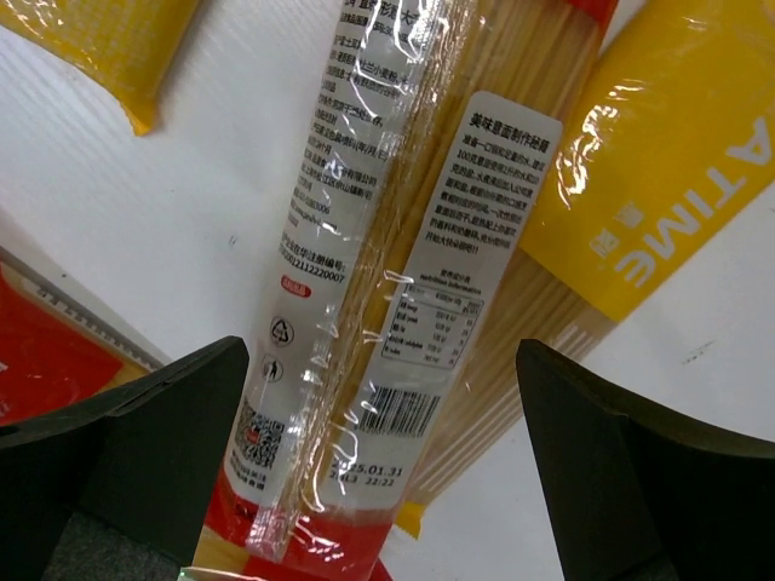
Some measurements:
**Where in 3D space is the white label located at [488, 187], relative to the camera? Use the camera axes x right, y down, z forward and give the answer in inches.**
[1.1, -1.2, 5.8]

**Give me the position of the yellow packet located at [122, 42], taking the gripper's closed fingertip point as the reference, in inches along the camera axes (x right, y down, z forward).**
[-3.1, -3.7, -0.2]

